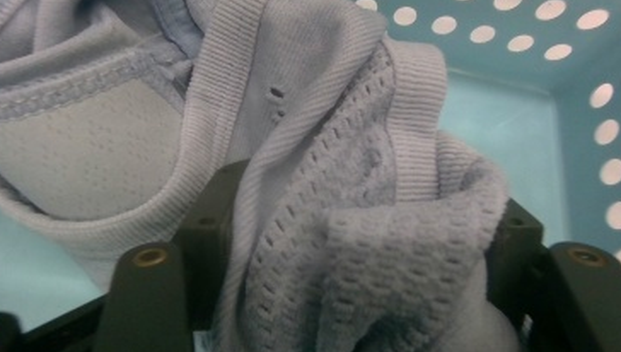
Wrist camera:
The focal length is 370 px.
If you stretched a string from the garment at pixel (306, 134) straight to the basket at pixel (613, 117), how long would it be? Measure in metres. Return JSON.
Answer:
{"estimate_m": 0.116}
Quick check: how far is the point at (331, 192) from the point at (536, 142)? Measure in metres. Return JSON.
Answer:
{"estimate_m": 0.116}
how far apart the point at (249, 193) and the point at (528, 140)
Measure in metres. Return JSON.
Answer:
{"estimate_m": 0.122}
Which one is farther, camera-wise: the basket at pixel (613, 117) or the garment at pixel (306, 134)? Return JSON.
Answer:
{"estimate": "basket"}
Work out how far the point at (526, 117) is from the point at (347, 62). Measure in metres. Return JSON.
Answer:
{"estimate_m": 0.113}
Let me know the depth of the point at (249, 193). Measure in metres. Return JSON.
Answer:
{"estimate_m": 0.075}
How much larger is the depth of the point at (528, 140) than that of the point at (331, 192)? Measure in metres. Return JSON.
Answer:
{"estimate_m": 0.076}
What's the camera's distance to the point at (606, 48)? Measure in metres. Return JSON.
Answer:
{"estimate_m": 0.129}
